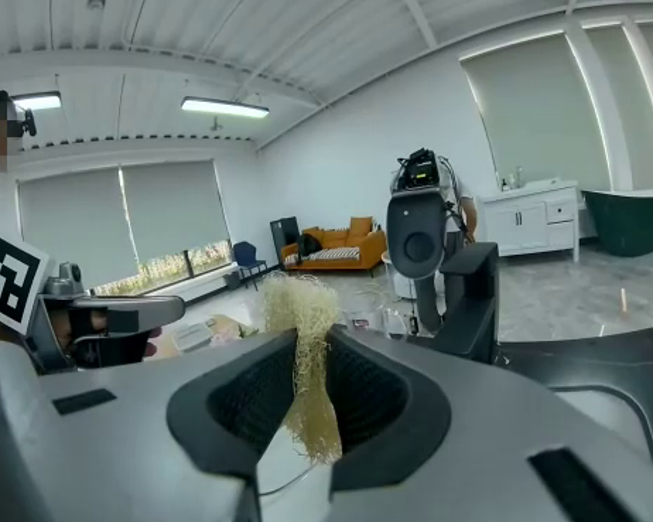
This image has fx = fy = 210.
**distance from camera to the point at (428, 147)?**
2.39 m

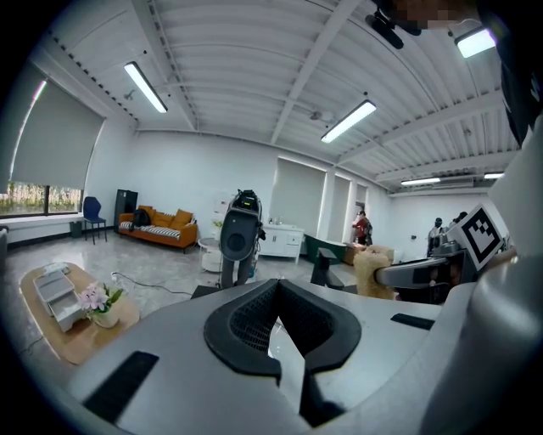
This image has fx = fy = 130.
**distance from camera to the point at (249, 279)?**
1.83 m

